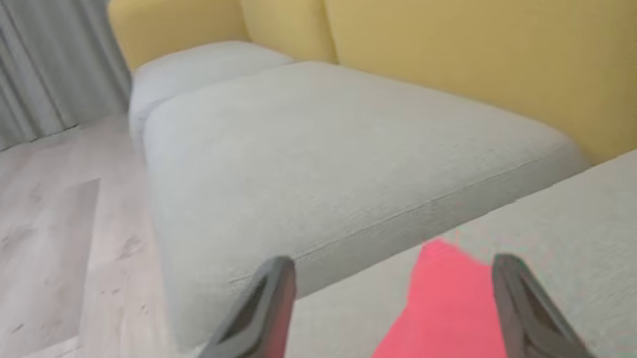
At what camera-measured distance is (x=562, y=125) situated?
0.714 metres

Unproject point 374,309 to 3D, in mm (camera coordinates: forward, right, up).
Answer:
(335, 39, -91)

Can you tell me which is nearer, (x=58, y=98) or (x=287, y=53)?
(x=287, y=53)

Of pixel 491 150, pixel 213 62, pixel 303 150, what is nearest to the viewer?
pixel 491 150

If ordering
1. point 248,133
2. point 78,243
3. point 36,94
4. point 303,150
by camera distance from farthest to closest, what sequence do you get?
point 36,94 → point 78,243 → point 248,133 → point 303,150

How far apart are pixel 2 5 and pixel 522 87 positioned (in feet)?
10.731

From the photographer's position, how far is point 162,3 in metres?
2.578

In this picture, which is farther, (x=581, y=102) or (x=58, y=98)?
(x=58, y=98)

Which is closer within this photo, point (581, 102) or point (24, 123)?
point (581, 102)

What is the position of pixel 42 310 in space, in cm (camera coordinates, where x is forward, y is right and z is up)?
(127.2, -66.9, -32.4)

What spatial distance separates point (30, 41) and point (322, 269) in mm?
3324

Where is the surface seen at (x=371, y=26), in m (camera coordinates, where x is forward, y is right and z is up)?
(1.286, 0.138, 0.381)

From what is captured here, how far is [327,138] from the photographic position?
0.754 metres

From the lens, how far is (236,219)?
599mm

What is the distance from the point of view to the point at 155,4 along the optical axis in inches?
101.19

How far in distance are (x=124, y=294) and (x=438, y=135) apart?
35.75 inches

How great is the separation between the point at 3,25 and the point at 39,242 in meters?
2.038

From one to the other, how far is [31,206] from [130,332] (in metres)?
1.245

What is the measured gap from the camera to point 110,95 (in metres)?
3.452

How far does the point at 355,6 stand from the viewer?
1341 mm

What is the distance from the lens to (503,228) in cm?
40.0

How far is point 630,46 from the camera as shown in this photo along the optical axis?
0.591 meters

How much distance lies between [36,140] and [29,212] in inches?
56.20
